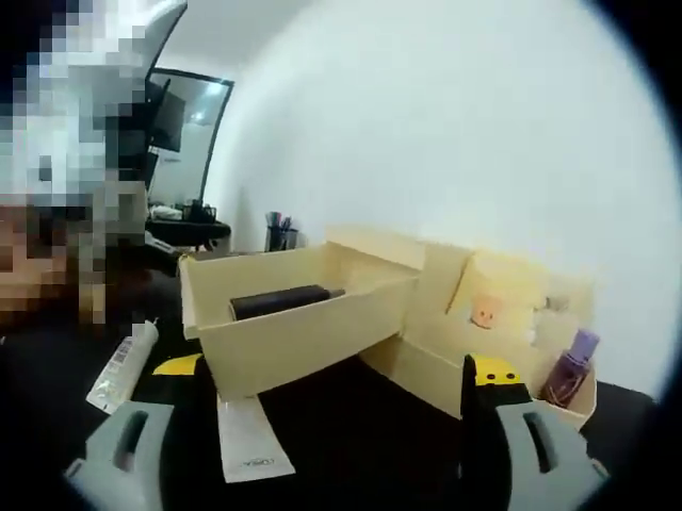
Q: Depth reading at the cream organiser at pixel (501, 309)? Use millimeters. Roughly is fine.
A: 215
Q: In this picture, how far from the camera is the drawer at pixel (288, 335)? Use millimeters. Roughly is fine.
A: 124
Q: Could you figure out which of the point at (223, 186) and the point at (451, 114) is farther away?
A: point at (223, 186)
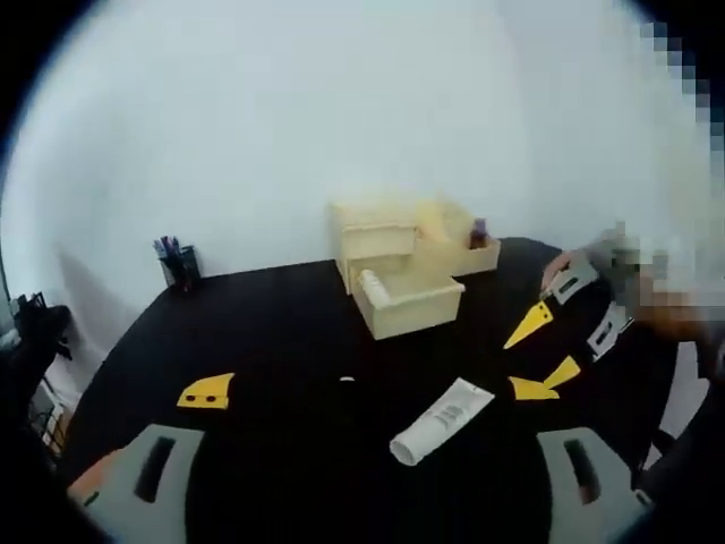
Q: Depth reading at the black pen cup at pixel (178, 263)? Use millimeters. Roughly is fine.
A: 412
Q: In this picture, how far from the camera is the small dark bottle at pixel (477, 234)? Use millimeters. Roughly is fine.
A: 485
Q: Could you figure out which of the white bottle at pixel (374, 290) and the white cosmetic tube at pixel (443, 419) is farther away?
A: white bottle
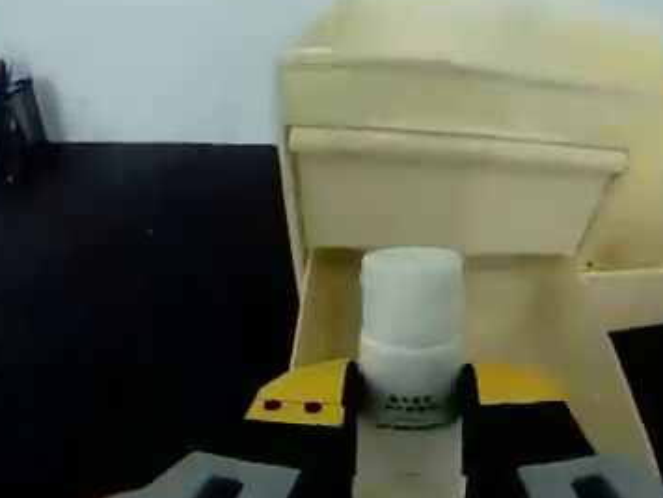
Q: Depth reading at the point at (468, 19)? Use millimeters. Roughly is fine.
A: 259
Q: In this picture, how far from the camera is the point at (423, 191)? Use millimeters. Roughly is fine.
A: 140
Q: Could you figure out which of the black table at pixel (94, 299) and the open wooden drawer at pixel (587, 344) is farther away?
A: black table
